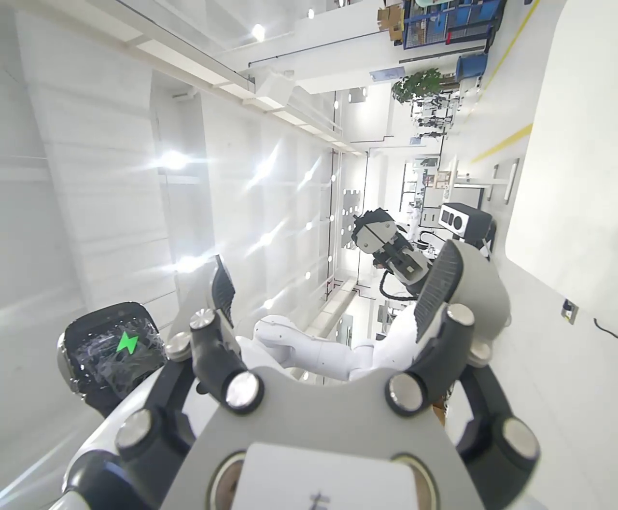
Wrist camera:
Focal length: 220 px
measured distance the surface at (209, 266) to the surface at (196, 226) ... 4.64 metres
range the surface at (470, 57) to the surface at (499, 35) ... 0.61 metres
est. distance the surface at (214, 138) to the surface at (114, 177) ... 1.77 metres
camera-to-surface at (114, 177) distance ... 2.83 metres
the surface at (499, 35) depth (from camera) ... 3.37 metres
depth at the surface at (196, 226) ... 4.07 metres
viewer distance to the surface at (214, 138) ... 4.06 metres
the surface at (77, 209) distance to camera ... 2.53 metres
